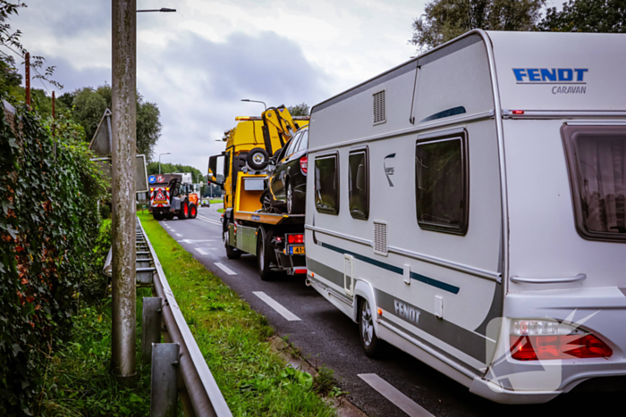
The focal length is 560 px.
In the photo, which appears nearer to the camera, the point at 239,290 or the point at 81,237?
the point at 81,237

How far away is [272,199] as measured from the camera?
38.7ft

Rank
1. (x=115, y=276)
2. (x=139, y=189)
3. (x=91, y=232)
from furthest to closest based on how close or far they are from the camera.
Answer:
(x=139, y=189)
(x=91, y=232)
(x=115, y=276)

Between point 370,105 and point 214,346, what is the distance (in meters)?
3.13

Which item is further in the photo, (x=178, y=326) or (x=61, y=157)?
(x=61, y=157)

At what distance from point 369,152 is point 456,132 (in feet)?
5.70

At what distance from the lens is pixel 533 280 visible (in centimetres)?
347

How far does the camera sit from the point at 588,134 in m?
3.69

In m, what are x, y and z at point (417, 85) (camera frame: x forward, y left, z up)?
(4.91, -0.92, 1.09)

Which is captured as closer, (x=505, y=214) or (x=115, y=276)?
(x=505, y=214)

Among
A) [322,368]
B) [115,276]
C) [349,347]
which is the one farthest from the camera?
[349,347]

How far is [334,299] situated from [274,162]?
6285 millimetres

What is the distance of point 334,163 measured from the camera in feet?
23.0

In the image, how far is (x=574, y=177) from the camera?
11.9 feet

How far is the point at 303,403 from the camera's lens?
450 cm

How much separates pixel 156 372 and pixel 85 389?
1.65m

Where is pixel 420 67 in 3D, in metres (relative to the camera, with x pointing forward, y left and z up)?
(4.89, -0.95, 1.24)

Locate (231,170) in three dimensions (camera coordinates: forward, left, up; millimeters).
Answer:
(15180, 2236, 1051)

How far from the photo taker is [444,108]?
4.43 m

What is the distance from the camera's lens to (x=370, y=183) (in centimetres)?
583

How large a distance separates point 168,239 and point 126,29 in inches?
689

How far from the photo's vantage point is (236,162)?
14.8 metres

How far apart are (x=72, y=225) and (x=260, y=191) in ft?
26.5
